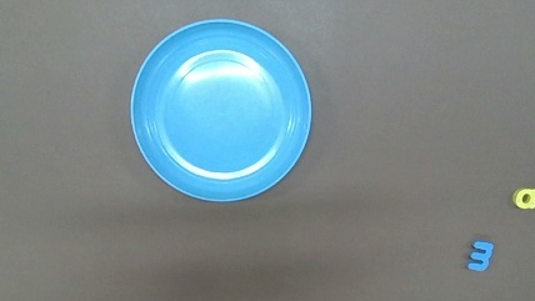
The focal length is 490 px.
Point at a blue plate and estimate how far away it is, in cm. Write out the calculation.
Position in the image: (221, 105)
Opposite edges: (221, 20), (221, 200)
Span in the image = 200 − 20 = 180 px
True span ≈ 19.6 cm
Depth = focal length × true span ÷ span in the image = 490 × 19.6 ÷ 180 = 53.4 cm
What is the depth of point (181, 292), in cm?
59.5
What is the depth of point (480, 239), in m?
0.59
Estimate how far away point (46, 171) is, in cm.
56.5
